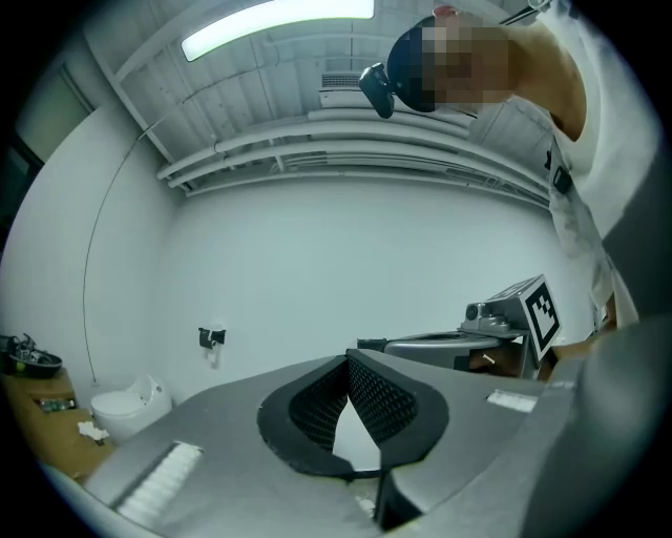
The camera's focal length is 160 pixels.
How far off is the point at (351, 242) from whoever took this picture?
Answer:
1163 mm
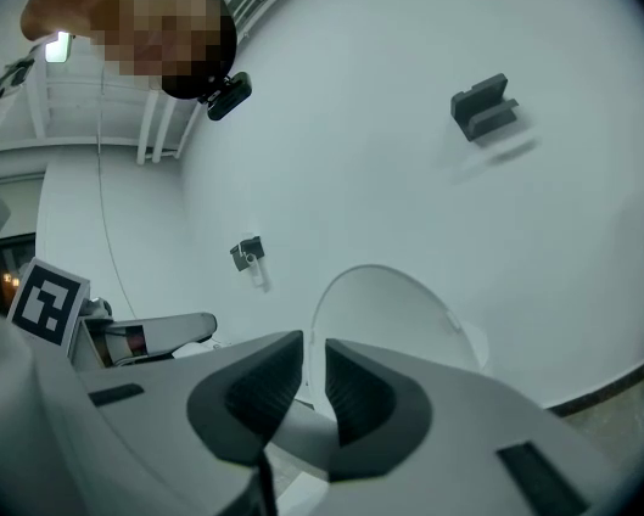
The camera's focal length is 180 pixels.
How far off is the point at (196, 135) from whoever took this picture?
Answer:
1267 mm
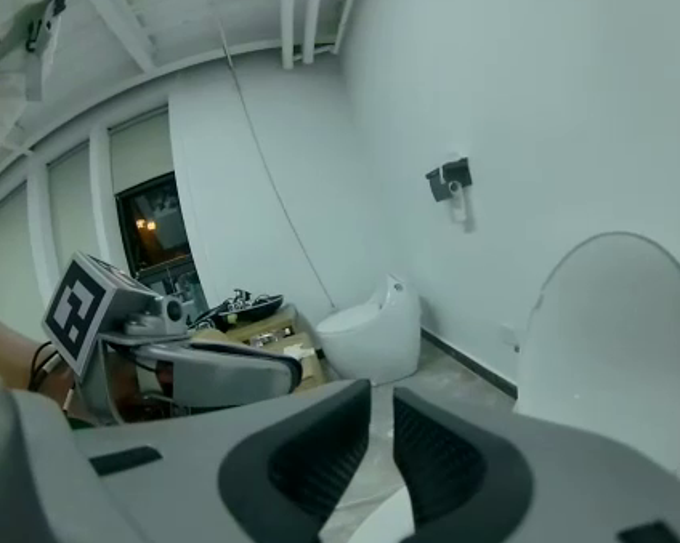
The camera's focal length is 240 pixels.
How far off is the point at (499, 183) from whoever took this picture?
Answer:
677 mm
